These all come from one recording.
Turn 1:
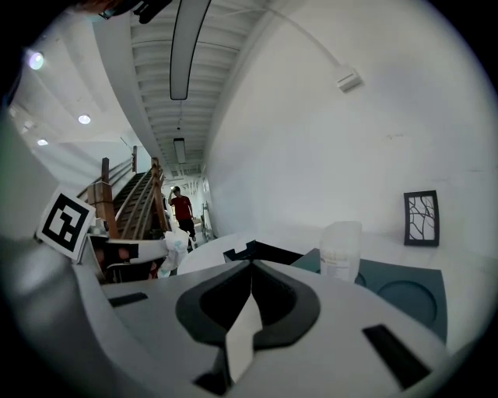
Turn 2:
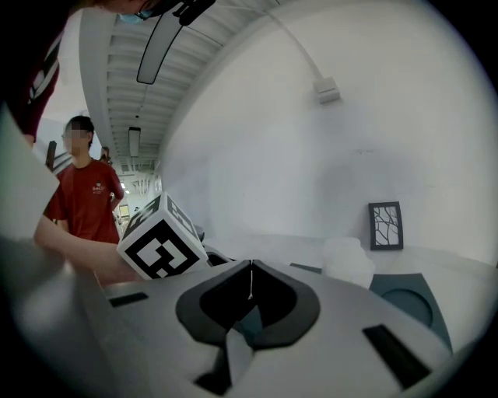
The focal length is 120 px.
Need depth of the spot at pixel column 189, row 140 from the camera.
approx. 109.1 centimeters

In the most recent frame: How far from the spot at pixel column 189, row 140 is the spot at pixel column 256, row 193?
approx. 103.2 centimeters

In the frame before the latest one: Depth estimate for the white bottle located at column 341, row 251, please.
approx. 9.3 centimeters

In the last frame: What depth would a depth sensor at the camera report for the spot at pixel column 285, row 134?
approx. 47.0 centimeters

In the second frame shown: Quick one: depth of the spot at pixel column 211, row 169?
approx. 86.8 centimeters

